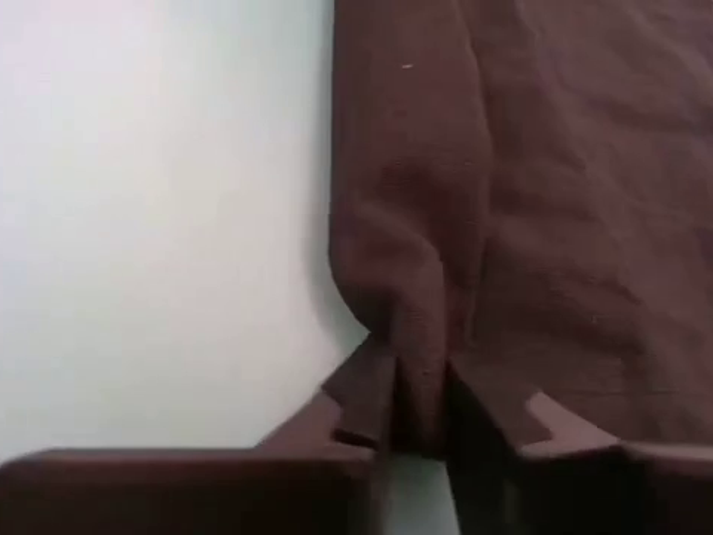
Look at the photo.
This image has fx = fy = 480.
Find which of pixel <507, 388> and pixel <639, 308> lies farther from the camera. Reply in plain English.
It would be pixel <639, 308>.
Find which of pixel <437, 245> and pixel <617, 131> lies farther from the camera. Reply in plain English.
It would be pixel <617, 131>.
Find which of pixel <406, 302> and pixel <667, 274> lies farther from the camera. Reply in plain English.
It would be pixel <667, 274>.
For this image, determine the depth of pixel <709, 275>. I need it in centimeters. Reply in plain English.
Approximately 15.2 centimetres.
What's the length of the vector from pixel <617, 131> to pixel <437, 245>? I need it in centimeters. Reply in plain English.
Roughly 9.5 centimetres in a straight line.
